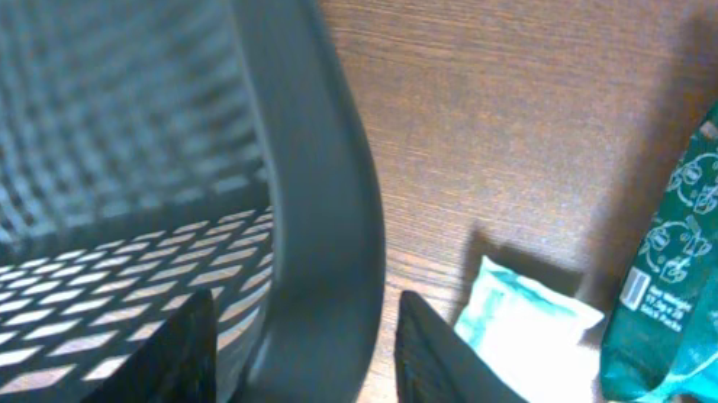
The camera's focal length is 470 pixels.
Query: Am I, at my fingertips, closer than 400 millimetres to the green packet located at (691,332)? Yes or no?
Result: Yes
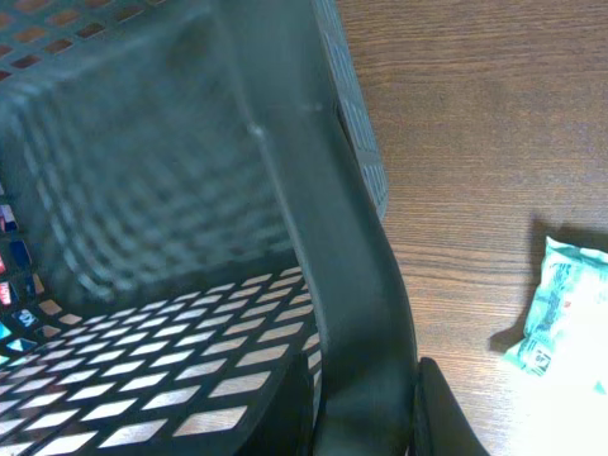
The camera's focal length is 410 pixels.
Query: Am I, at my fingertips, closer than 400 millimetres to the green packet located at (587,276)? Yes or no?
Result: Yes
